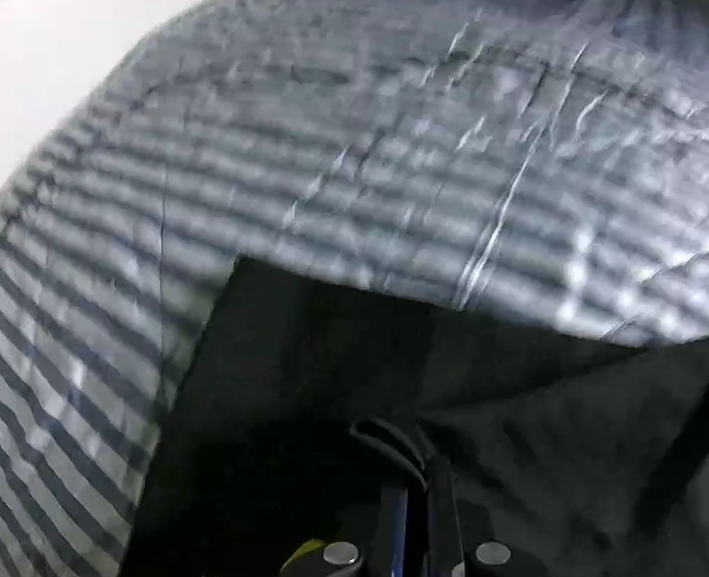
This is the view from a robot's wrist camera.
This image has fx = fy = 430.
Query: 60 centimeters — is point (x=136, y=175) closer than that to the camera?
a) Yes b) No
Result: a
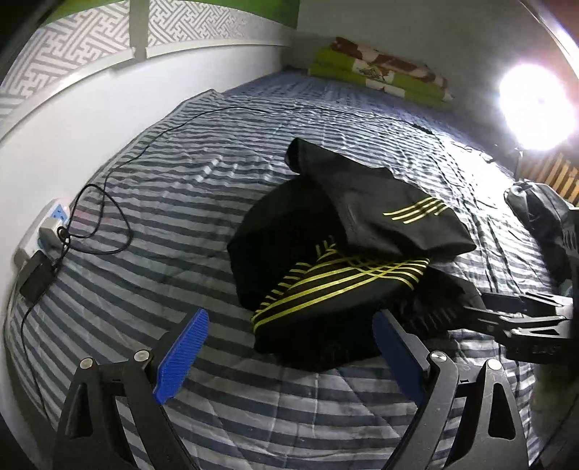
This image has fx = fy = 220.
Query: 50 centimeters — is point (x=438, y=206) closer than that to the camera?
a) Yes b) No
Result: a
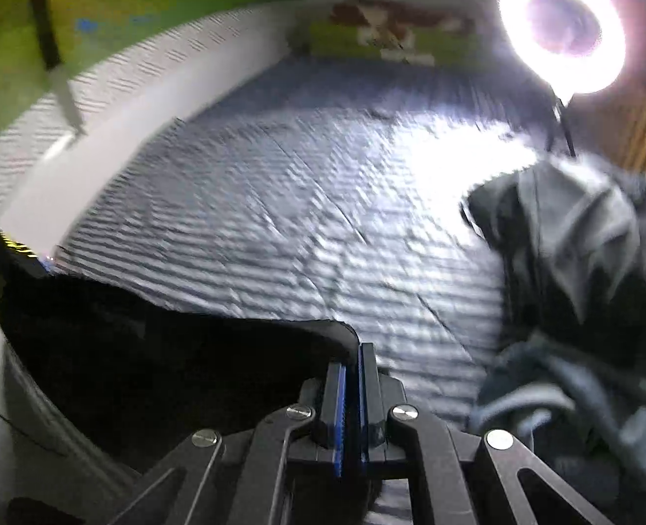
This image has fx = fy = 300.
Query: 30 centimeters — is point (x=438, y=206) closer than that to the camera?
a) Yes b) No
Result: b
